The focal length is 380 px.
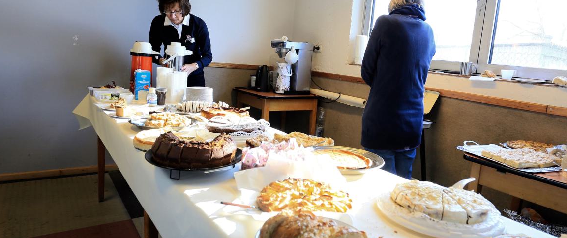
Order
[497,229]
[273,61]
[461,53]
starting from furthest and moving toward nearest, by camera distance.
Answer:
1. [273,61]
2. [461,53]
3. [497,229]

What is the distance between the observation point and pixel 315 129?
367 centimetres

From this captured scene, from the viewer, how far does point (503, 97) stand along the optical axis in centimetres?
223

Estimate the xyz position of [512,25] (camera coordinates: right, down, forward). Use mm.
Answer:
(1502, -611, 2376)

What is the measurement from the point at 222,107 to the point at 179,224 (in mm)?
1180

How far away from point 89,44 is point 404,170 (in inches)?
109

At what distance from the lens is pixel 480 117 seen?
2369 millimetres

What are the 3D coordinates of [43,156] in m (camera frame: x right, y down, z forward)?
(-2.02, 0.32, 3.34)

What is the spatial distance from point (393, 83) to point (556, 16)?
1.10 meters

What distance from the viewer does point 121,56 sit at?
344 cm

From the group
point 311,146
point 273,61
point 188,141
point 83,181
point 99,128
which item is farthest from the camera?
point 273,61

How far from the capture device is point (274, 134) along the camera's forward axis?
1.67 meters

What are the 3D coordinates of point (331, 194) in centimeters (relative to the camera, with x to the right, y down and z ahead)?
(12, 19, 95)

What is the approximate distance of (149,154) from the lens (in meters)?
1.18

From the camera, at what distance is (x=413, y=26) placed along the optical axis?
2.08 metres

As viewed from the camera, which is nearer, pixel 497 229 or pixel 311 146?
pixel 497 229

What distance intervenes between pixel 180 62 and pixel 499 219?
2.09 metres

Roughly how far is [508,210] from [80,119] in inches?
109

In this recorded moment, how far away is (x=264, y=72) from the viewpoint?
12.2ft

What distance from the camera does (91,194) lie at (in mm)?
2998

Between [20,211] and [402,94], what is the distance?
2.61 meters

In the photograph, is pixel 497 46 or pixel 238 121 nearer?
pixel 238 121

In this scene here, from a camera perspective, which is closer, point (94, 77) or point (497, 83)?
point (497, 83)
